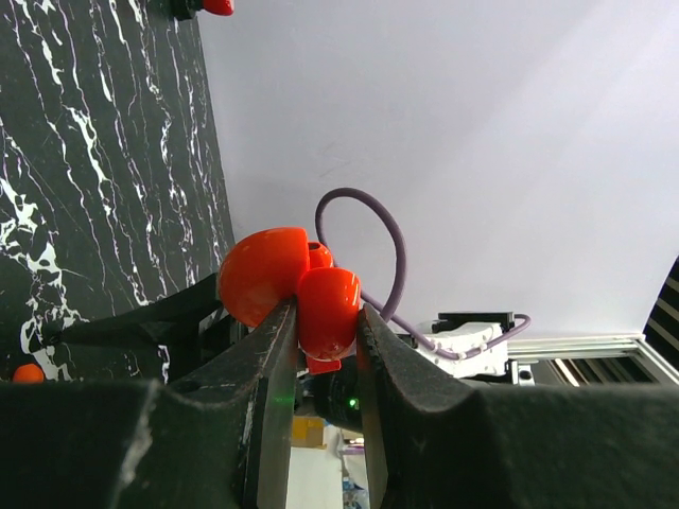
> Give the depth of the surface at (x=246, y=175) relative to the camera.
31.2 inches
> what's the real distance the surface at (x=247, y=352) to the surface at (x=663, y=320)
114.5 inches
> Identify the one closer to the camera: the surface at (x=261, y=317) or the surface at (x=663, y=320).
the surface at (x=261, y=317)
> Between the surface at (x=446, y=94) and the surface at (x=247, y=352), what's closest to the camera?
the surface at (x=247, y=352)
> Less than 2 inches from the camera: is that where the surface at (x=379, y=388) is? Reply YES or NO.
NO
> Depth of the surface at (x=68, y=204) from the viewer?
12.1 inches
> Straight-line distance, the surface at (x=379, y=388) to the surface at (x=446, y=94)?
29.0 inches
